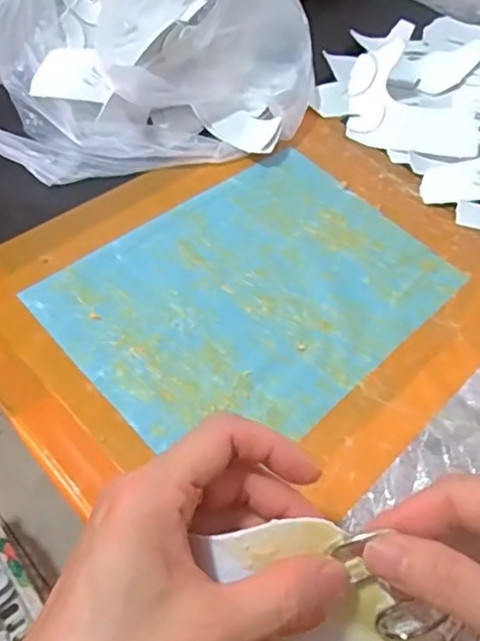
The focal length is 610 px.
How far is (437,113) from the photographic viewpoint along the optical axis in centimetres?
50.4

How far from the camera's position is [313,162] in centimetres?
47.7

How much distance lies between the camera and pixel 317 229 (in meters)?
0.434

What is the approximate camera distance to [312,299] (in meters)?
0.396

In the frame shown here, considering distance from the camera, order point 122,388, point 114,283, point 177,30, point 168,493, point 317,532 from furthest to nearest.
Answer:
point 177,30, point 114,283, point 122,388, point 317,532, point 168,493

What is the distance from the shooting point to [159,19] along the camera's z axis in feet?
1.475

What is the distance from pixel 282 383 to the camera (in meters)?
0.357

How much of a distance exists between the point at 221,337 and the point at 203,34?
0.250 metres

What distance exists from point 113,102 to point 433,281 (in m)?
0.264

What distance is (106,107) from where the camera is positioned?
446mm

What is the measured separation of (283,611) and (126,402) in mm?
150

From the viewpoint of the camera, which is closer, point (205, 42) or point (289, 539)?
point (289, 539)

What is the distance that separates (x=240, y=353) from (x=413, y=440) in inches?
4.15

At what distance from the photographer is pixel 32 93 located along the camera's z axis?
1.428ft

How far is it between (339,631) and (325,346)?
0.528 ft

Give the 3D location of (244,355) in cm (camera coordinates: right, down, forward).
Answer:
(0.2, 2.0, 36.4)

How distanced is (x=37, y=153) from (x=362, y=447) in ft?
0.967

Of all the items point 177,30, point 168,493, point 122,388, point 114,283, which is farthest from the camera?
point 177,30

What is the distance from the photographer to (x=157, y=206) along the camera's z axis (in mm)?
430

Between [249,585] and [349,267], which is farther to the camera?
[349,267]

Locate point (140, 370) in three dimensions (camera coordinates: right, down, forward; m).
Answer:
(-0.057, 0.028, 0.348)

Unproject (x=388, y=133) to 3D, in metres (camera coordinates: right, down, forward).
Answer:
(0.120, -0.151, 0.498)
